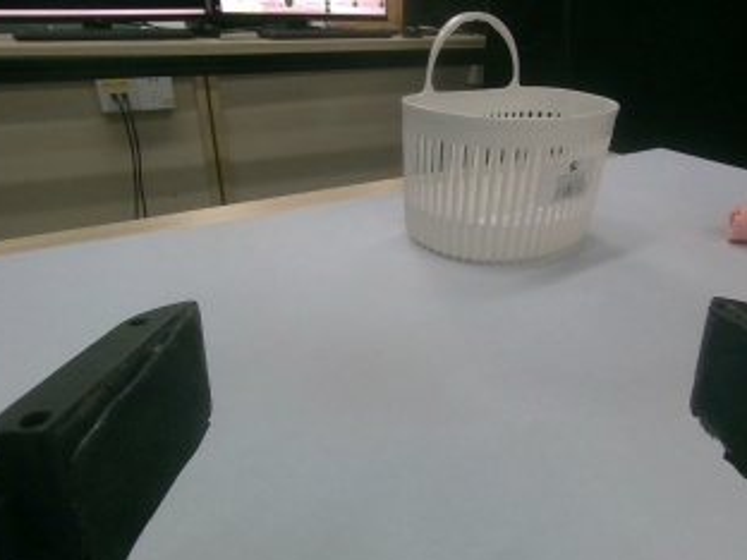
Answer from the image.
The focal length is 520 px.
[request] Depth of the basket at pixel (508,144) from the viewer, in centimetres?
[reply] approximately 31.6 cm
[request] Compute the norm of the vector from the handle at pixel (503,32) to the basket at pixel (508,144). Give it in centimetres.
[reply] approximately 13.5 cm
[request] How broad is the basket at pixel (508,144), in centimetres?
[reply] approximately 13.8 cm
